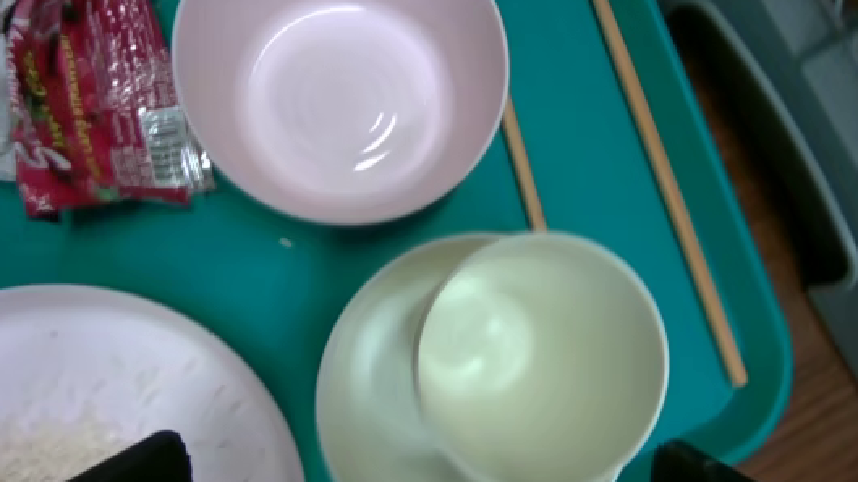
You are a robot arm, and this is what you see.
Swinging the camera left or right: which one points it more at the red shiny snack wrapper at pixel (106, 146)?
left
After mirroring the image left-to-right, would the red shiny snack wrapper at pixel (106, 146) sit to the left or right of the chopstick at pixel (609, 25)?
right
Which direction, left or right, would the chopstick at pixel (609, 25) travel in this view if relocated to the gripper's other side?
left
